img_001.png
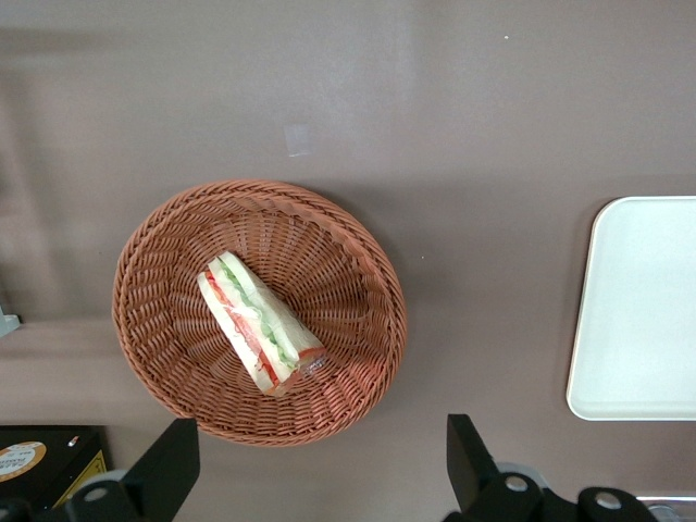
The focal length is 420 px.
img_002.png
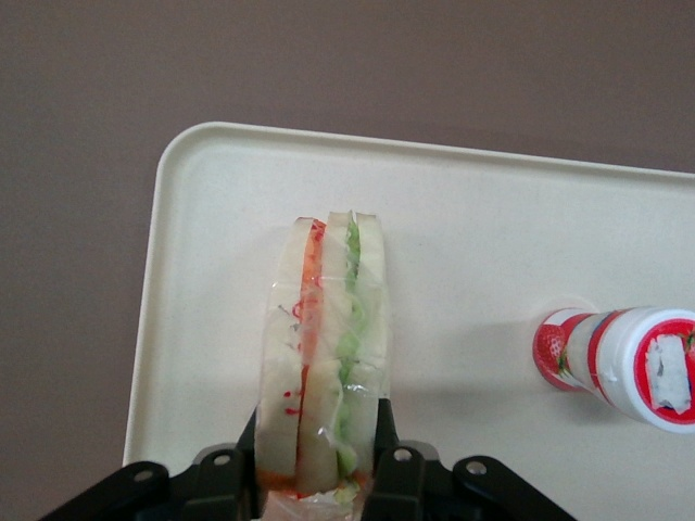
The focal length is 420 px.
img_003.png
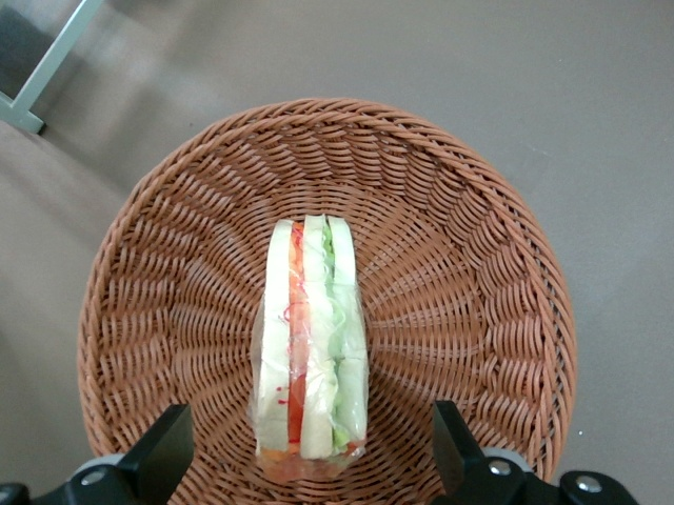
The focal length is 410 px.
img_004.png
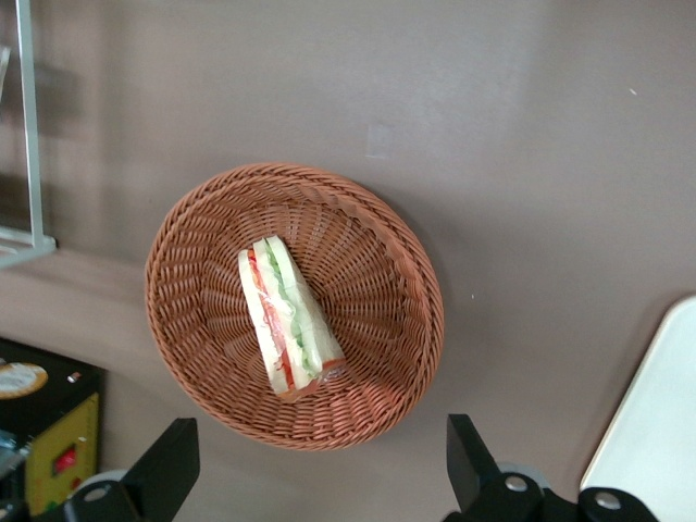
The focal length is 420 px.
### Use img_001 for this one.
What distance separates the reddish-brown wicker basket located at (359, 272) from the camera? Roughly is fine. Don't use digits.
Forty-four centimetres

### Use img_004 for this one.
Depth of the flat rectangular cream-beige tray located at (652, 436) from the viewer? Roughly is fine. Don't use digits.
Forty-three centimetres

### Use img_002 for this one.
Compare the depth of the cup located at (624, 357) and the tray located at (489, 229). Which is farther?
The tray

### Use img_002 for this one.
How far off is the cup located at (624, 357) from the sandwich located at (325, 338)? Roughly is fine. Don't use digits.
Thirteen centimetres

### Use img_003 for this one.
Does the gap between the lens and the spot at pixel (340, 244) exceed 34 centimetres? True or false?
False

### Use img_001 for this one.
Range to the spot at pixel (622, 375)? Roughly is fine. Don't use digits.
Forty-nine centimetres

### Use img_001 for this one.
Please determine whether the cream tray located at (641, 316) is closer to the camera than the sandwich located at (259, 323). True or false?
False

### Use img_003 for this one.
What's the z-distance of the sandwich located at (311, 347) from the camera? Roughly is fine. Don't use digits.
Nineteen centimetres

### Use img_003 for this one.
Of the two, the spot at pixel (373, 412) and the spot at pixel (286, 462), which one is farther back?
The spot at pixel (373, 412)

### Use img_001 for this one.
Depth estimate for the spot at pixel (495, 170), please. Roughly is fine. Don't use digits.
Forty-three centimetres

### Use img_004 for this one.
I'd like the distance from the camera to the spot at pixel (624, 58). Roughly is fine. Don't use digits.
Thirty-five centimetres

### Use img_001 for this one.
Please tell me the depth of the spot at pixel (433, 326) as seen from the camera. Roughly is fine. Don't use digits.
Forty-eight centimetres

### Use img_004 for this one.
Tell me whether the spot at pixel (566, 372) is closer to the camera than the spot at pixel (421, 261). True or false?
False

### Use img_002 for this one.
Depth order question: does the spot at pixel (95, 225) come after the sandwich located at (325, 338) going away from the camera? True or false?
True

